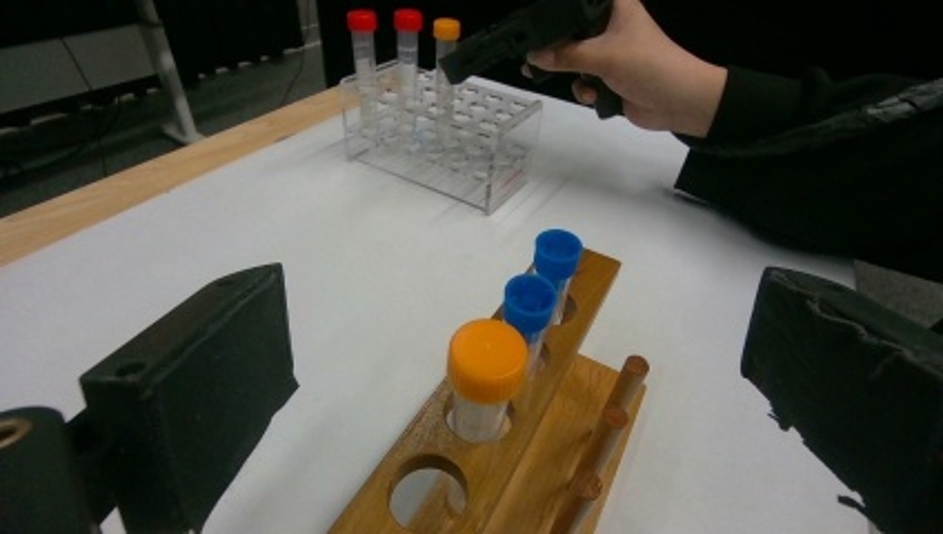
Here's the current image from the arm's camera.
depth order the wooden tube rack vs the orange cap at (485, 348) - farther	The wooden tube rack
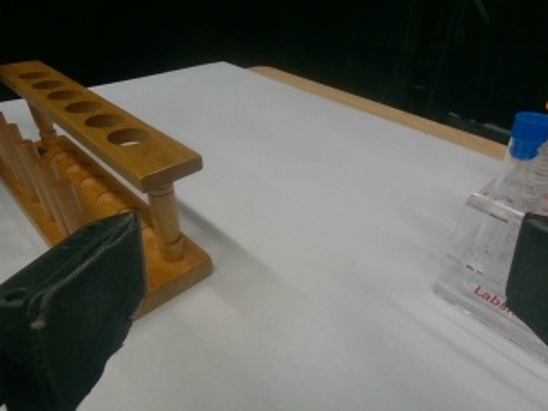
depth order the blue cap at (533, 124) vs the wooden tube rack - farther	The wooden tube rack
